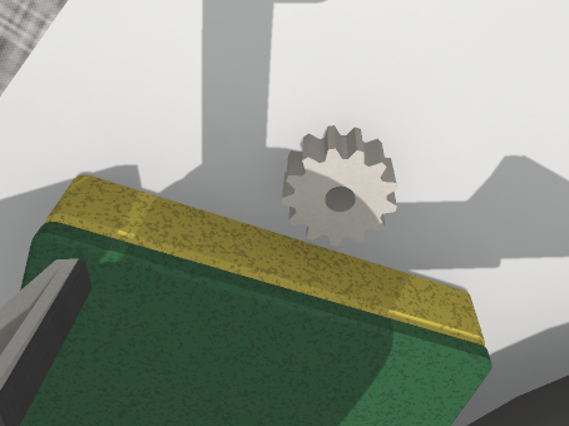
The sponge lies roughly 0.044 meters from the fingertips.
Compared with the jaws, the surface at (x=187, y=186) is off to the left.
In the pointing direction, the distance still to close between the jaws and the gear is 0.035 meters.
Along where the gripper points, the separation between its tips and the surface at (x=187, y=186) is 0.045 meters.
